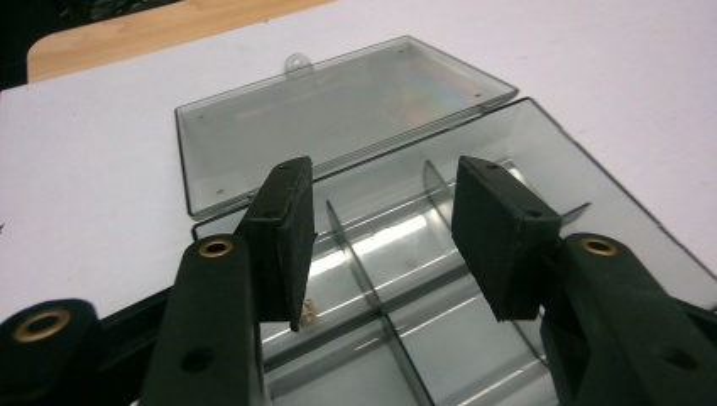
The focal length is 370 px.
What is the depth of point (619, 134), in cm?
24.0
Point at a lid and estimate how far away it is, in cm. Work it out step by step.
Pixel: (349, 105)
Edge pixels: (183, 164), (455, 59)
Span in pixels = sqrt((455 - 183)^2 + (164 - 59)^2) = 292 px
Physical span: about 20.9 cm
Distance from the camera = focal length * physical span / span in pixels = 370 * 20.9 / 292 = 26.5 cm
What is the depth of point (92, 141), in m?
0.245
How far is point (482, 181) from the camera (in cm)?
9.4
